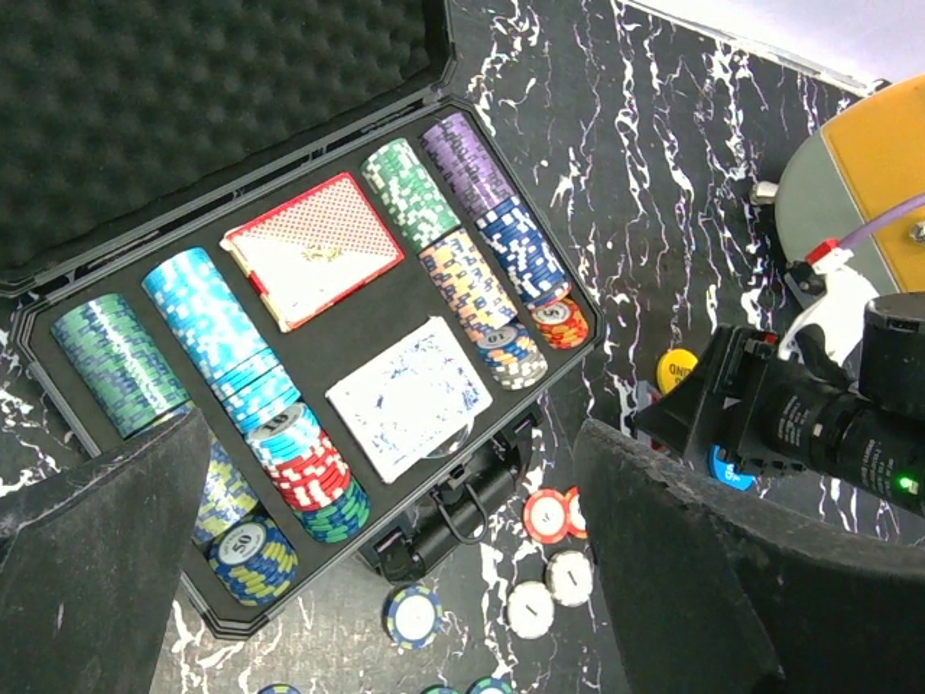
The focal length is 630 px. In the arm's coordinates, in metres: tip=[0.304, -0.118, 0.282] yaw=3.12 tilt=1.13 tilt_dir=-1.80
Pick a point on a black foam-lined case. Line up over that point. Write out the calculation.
Black foam-lined case: pixel (90, 130)
Where the gripper would land: (237, 460)
Error right in the image ≈ -0.088 m
Error up in the image ≈ 0.167 m
Image right, in the arm's axes = (cos(yaw), sin(yaw)) = (cos(3.12), sin(3.12)) = (-1.000, 0.022)
Image up, in the arm's axes = (-sin(yaw), cos(yaw)) = (-0.022, -1.000)
Move = error right · image right + error up · image up = -0.088 · (-1.000, 0.022) + 0.167 · (-0.022, -1.000) = (0.084, -0.169) m
New position = tip + move = (0.304, -0.118) + (0.084, -0.169) = (0.388, -0.287) m
Length of the move = √(0.084² + (-0.169)²) = 0.189 m
Lined up before moving (within 0.02 m)? 0.189 ≥ 0.02, so no
